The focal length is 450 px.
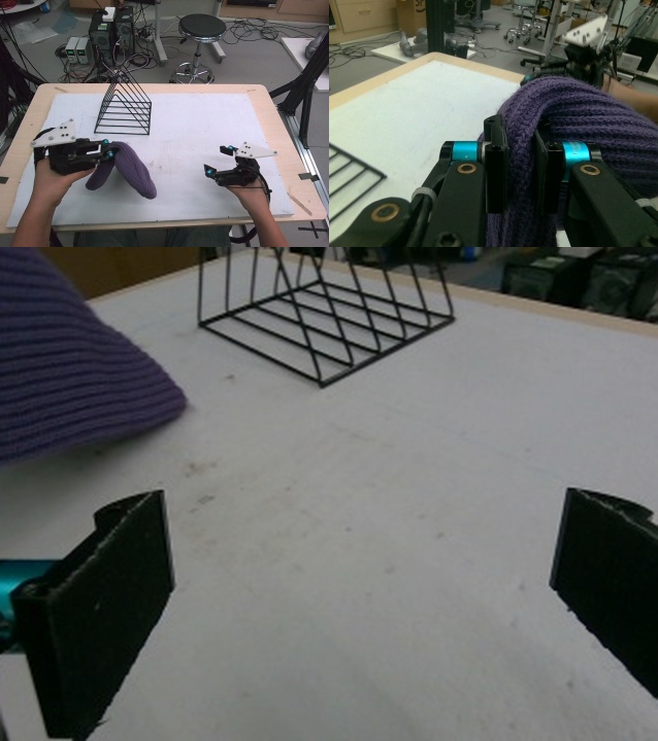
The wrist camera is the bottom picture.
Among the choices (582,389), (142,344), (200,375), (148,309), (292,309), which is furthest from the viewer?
(148,309)

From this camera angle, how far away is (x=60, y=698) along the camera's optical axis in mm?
62

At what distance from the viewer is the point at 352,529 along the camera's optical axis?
0.736ft

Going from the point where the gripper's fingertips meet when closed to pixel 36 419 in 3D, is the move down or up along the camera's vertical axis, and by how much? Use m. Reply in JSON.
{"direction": "up", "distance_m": 0.045}

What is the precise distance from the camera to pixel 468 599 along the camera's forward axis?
19.0cm

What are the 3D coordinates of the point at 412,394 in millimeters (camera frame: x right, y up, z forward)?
(58, 70, 317)

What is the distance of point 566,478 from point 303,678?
0.17 metres

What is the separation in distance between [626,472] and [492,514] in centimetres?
8.1

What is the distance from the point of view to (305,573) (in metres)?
0.21

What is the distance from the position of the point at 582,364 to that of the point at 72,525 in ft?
1.17

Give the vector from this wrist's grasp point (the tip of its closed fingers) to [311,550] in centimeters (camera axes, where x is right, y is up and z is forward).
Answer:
(-1.4, -2.1, 10.4)

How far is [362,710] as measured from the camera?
159 millimetres

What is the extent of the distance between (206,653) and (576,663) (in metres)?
0.14

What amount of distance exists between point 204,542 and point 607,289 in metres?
1.67

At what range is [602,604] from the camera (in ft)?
0.28

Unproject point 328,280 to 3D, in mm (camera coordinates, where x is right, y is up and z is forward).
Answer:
(-2, 247, 517)

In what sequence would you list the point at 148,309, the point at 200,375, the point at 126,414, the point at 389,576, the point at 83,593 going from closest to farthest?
the point at 83,593
the point at 389,576
the point at 126,414
the point at 200,375
the point at 148,309

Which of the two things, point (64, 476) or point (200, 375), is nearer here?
point (64, 476)

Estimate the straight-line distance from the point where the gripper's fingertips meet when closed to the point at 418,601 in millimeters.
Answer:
94

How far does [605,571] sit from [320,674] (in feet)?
0.38

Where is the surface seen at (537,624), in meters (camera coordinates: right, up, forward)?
(0.083, -0.052, 0.180)

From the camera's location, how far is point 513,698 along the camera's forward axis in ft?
0.52

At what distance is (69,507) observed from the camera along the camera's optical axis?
25.2 centimetres

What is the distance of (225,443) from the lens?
288 millimetres

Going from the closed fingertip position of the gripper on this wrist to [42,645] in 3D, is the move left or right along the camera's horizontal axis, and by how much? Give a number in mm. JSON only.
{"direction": "left", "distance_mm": 45}

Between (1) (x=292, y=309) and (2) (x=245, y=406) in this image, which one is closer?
(2) (x=245, y=406)

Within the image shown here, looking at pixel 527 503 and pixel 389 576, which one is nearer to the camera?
pixel 389 576
